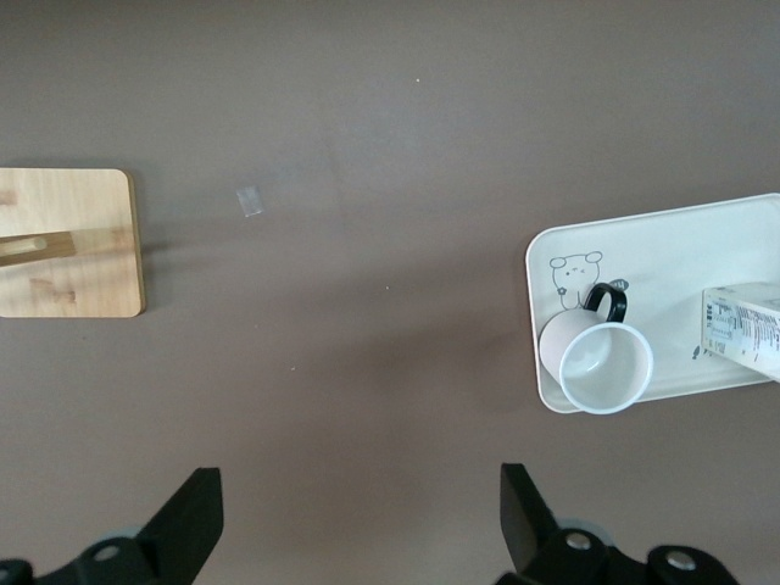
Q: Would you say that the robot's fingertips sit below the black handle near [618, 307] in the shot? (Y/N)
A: Y
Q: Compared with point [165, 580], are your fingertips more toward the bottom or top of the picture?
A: top
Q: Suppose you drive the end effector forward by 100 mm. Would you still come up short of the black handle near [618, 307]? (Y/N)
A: Y
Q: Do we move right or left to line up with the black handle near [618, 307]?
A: right
